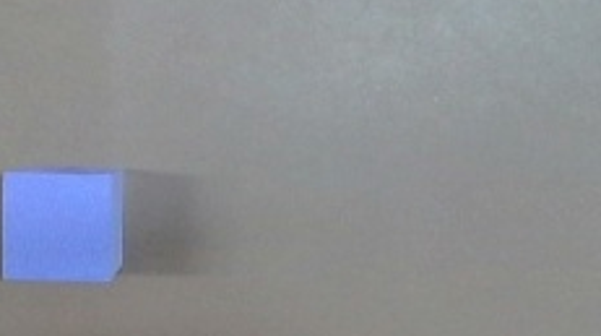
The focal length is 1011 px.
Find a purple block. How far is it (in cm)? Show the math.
Location: (63, 225)
Edges: (1, 226), (123, 226)
Apparent size = 123 - 1 = 122 px
True size ≈ 6.7 cm
Distance = focal length · true size / apparent size = 1011 · 6.7 / 122 = 55.5 cm
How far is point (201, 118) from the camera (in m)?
0.607
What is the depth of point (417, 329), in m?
0.619
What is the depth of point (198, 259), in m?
0.617
